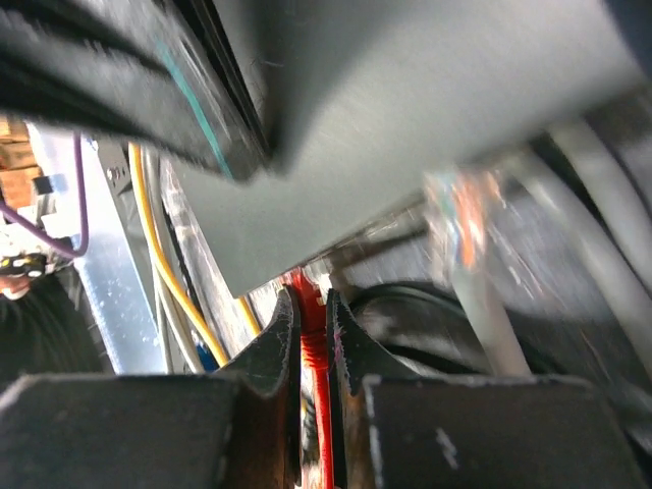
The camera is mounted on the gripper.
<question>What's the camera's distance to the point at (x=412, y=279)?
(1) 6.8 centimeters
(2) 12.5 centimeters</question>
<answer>(2)</answer>
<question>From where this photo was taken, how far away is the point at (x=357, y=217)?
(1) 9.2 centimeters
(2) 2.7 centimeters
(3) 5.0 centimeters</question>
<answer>(1)</answer>
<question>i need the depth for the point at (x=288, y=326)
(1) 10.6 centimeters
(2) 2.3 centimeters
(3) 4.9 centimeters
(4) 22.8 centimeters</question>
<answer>(1)</answer>
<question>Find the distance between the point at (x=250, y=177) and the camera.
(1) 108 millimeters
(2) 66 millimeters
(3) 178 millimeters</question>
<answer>(1)</answer>
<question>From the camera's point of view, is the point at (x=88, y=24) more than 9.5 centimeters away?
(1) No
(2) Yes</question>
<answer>(1)</answer>
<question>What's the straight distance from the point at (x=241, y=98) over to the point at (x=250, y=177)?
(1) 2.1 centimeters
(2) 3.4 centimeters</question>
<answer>(1)</answer>
